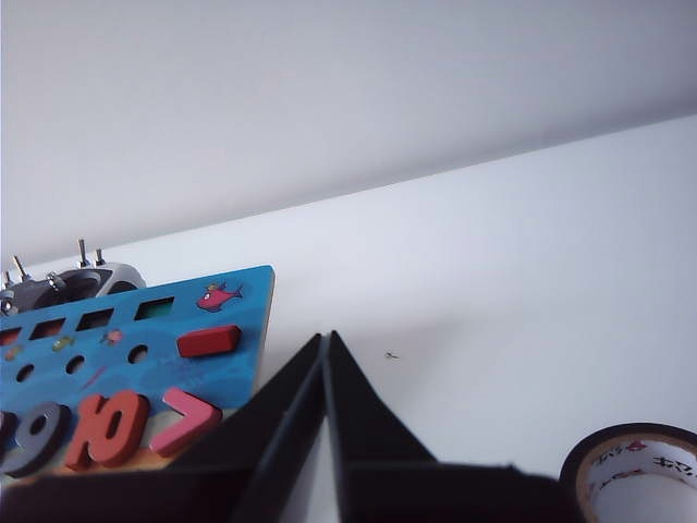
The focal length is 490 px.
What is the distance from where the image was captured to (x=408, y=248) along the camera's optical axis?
0.419 meters

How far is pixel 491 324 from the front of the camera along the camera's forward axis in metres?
0.311

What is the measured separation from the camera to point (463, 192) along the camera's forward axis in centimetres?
48.6

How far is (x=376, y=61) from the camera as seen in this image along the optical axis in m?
0.502

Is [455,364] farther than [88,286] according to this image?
No

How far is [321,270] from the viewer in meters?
0.430

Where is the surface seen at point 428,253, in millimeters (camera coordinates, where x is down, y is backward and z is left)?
(-5, -405, -60)

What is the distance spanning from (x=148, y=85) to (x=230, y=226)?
0.563 ft

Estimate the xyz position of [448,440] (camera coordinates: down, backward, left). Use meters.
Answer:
(0.090, -0.248, -0.047)

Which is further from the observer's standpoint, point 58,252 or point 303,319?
point 58,252

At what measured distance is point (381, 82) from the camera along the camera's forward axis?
0.514 metres

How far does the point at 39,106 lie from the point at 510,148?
20.51 inches

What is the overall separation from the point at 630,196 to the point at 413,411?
0.257 metres

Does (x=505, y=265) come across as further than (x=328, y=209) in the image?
No

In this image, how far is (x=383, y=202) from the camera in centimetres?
51.9

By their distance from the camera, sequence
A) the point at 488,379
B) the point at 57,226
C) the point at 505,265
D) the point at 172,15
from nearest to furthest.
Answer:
1. the point at 488,379
2. the point at 505,265
3. the point at 172,15
4. the point at 57,226

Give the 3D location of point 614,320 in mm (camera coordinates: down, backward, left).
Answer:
(35, -283, -148)

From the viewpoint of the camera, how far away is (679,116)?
0.506 m

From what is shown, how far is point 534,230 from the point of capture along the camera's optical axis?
39.0 cm

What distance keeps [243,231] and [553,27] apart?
0.378 meters

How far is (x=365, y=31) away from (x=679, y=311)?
369 mm

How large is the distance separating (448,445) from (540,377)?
0.208ft

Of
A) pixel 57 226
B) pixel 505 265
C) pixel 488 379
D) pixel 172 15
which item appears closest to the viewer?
pixel 488 379
